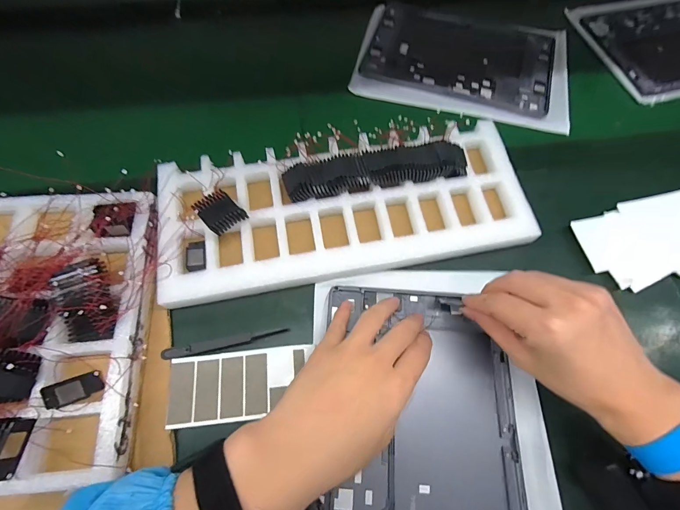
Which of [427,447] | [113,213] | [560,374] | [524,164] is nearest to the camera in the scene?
[560,374]

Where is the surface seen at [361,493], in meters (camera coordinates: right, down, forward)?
(0.017, 0.192, 0.275)

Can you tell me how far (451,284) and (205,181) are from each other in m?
0.27

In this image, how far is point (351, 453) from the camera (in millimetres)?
219

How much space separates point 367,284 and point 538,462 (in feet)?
0.68

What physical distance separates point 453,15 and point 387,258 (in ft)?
1.41

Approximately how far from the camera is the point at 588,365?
0.24m

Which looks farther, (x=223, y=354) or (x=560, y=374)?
(x=223, y=354)

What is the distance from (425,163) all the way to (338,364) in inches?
8.67

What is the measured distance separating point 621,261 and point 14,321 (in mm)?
559

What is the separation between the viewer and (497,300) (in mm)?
272

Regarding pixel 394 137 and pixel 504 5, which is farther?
pixel 504 5

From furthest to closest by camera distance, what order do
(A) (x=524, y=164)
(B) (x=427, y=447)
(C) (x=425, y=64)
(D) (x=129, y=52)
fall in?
(D) (x=129, y=52), (C) (x=425, y=64), (A) (x=524, y=164), (B) (x=427, y=447)

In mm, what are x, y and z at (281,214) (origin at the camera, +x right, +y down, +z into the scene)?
(-60, -41, 347)

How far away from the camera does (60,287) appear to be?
27.7cm

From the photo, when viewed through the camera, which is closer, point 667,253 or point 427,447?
point 427,447

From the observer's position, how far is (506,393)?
0.994ft

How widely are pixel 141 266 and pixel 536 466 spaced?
1.257ft

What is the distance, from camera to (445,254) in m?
0.34

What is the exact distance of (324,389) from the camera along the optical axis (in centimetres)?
23.0

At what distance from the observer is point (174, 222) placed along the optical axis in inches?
13.28

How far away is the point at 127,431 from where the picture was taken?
275 millimetres

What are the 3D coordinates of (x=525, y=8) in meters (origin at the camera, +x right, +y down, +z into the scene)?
(0.284, -0.377, 0.523)
